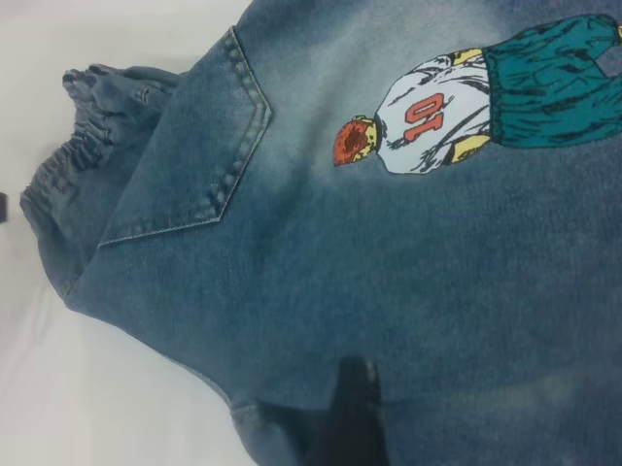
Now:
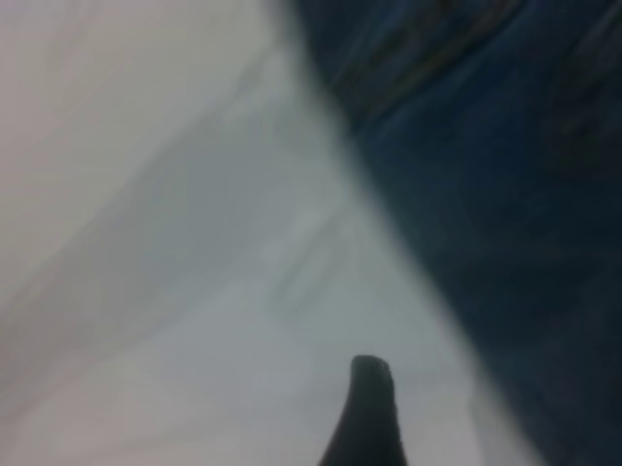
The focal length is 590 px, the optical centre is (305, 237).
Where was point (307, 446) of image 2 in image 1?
out of view
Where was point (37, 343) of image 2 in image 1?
out of view
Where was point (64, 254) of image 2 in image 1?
out of view
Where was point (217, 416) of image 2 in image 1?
out of view
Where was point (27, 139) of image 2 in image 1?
out of view
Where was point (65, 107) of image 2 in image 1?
out of view
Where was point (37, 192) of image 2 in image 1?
out of view
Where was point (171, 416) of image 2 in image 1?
out of view
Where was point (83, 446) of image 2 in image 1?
out of view
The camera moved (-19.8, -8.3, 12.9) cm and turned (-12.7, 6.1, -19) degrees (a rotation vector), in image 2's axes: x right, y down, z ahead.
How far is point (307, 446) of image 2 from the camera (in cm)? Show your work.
Same point in image 1: out of view, so can't triangulate
Depth by eye ≈ 27.0 cm
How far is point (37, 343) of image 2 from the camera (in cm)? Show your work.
Same point in image 1: out of view, so can't triangulate
Depth by eye ≈ 36.8 cm
